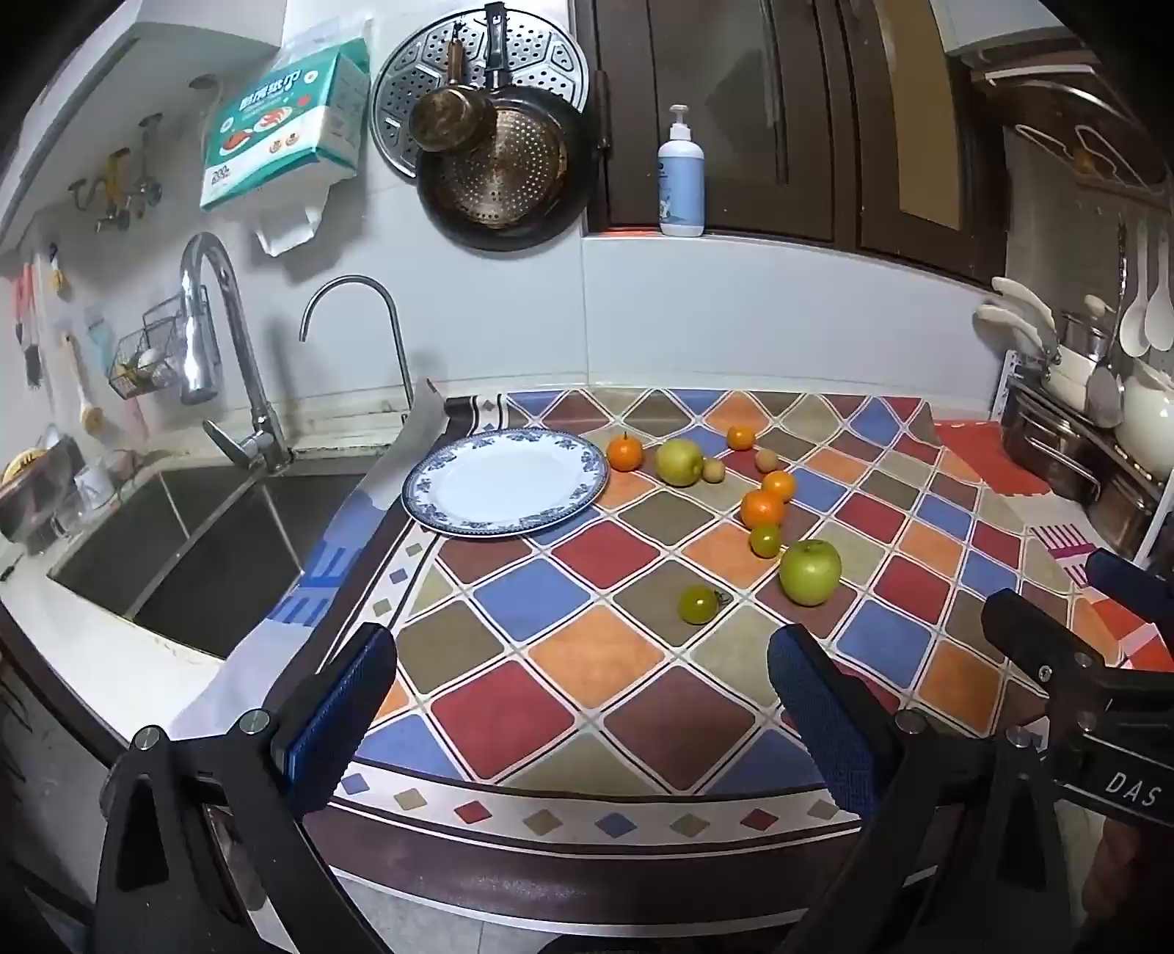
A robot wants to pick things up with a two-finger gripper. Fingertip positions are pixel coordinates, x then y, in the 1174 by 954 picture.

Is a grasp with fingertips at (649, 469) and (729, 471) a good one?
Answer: Yes

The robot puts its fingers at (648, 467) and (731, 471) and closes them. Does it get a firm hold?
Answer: Yes

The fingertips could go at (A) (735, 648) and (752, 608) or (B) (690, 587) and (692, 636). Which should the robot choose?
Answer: B

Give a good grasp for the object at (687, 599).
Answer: [[665, 632], [728, 589]]

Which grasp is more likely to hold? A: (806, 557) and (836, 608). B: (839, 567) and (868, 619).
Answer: A

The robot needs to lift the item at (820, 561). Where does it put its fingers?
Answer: [[765, 569], [846, 597]]

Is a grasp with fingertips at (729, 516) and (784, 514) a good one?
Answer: Yes

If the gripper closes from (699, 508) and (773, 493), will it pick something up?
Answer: No

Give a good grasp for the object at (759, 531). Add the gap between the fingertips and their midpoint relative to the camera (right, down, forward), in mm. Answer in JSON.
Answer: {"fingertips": [[723, 541], [803, 522]], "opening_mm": 88, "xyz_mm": [164, 30, 380]}

